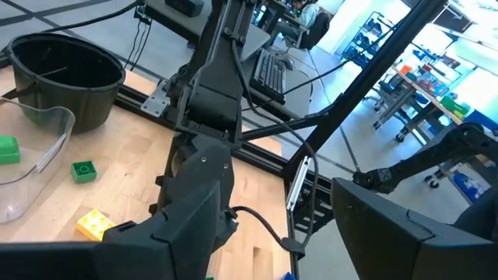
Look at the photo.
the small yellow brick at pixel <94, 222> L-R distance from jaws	Left by 25.5 centimetres
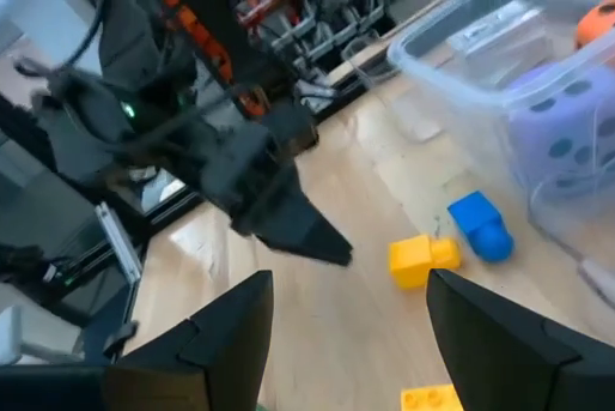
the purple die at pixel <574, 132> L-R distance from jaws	Right by 17.3 centimetres
